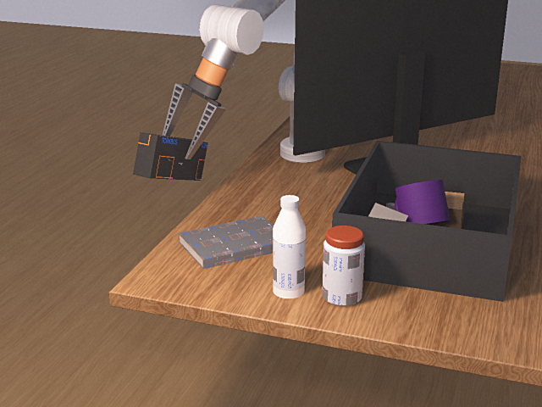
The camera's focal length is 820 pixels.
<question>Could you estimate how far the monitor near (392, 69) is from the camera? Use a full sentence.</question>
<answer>Relative to the camera, the monitor near (392, 69) sits at a depth of 1.82 meters.</answer>
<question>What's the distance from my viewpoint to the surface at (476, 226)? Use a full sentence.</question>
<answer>The distance between the lens and the surface at (476, 226) is 1.65 meters.</answer>
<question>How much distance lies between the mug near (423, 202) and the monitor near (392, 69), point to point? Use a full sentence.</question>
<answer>The estimated distance from the monitor near (392, 69) to the mug near (423, 202) is 0.46 meters.</answer>
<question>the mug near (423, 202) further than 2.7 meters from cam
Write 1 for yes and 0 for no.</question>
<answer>0</answer>
